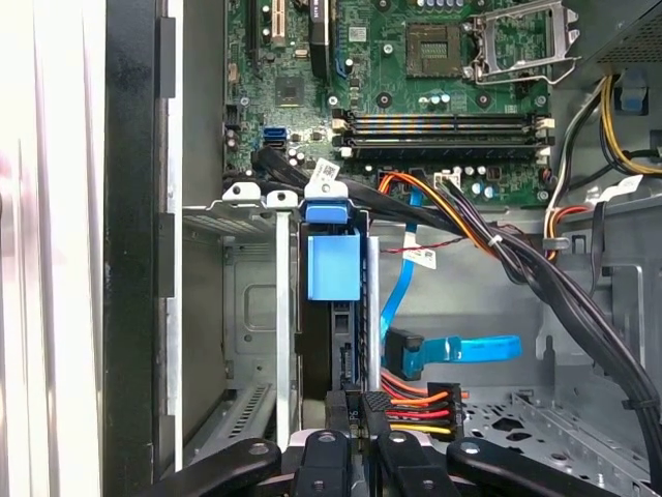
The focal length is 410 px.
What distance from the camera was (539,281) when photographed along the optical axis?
23.6 centimetres

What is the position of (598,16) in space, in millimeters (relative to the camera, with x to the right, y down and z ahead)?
(176, -154, 265)

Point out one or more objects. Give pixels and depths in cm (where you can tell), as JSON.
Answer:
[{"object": "blue flat cable", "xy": [459, 349]}, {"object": "disk", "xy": [336, 347], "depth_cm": 17.1}, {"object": "small black plug", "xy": [353, 409]}, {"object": "green circuit board", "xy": [419, 91], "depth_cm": 31.2}]

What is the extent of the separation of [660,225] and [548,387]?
6.48 inches

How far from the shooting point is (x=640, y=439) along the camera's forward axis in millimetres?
223

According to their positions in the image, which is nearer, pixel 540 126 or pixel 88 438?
pixel 540 126

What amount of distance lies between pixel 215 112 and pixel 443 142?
0.16m

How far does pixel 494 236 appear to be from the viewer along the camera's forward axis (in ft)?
0.82

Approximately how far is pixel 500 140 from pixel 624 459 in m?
0.22

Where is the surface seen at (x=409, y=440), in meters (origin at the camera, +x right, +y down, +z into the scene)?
(0.022, 0.051, 0.112)

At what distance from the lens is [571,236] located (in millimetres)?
272

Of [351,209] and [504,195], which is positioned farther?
[504,195]

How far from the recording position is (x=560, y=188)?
0.987 ft

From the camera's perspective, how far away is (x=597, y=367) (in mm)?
262

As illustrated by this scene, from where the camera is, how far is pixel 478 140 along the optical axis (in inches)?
11.95

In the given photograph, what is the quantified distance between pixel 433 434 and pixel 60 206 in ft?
1.07

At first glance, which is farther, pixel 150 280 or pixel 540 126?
pixel 540 126

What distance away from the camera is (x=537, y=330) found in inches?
12.70
